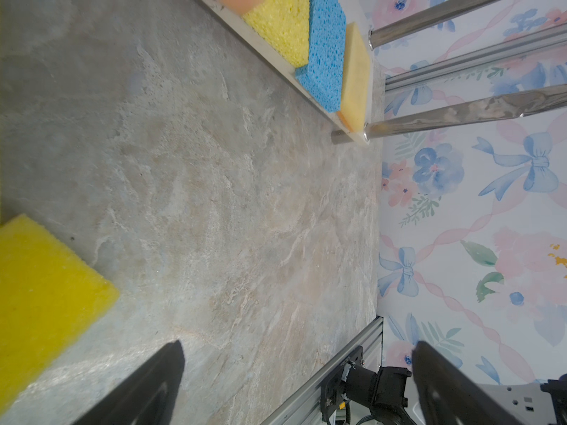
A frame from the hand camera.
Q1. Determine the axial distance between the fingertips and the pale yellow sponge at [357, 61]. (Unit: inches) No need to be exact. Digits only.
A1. 13

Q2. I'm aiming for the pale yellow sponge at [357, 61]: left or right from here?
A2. right

